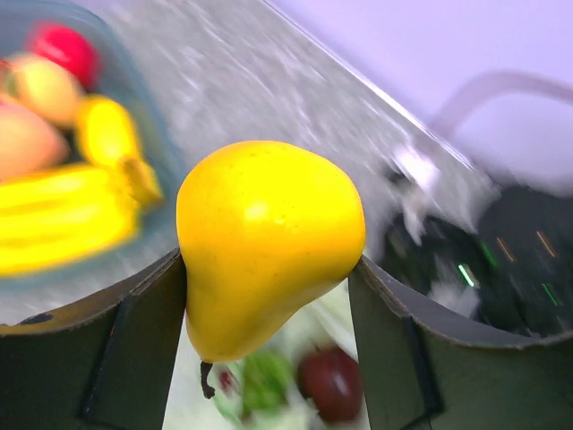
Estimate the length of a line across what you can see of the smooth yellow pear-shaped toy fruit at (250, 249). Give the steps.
Physical size ≈ 6.5 cm
Endpoints: (182, 257), (364, 238)
Size in pixels = sqrt((364 - 182)^2 + (257 - 238)^2) = 183 px
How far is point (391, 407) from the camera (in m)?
0.090
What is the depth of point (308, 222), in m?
0.109
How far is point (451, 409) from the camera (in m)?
0.063
